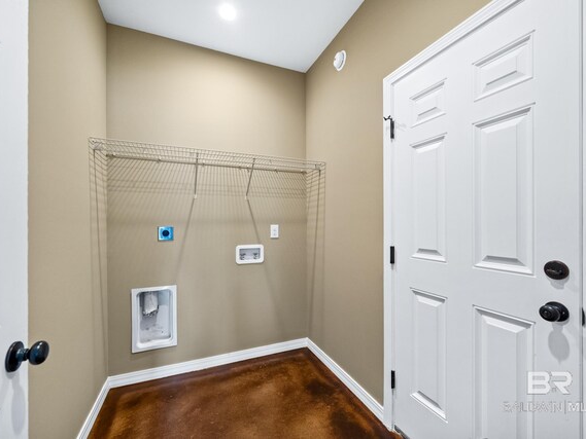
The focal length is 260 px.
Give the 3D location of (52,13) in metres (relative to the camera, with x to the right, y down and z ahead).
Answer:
(-1.06, -0.91, 1.20)

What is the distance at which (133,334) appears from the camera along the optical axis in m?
2.04

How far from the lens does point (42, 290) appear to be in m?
1.12

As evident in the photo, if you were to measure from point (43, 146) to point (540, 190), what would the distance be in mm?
1931

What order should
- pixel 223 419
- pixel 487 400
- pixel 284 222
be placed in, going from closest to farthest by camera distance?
pixel 487 400 < pixel 223 419 < pixel 284 222

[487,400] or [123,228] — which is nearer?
[487,400]

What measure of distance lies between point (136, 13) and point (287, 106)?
1297mm

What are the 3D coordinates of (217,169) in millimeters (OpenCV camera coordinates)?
(-636, -431, 2267)

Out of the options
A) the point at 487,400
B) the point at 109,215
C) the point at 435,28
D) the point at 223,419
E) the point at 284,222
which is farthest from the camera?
the point at 284,222

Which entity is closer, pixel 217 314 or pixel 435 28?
pixel 435 28

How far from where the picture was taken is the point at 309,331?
8.33ft

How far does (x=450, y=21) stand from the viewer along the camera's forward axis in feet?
3.94

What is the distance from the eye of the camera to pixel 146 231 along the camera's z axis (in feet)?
6.80

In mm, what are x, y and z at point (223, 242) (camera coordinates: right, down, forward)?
(-591, 195, 2295)

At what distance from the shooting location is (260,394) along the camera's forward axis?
1.87 m

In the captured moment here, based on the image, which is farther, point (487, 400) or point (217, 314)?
point (217, 314)

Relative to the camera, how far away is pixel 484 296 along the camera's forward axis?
3.49ft

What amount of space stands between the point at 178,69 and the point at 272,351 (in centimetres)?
257

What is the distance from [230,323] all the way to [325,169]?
1577 mm

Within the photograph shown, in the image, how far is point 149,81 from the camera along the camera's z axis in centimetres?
209

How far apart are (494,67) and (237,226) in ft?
6.44

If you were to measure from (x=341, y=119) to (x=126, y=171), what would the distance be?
1684 millimetres

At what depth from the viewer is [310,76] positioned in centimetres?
252
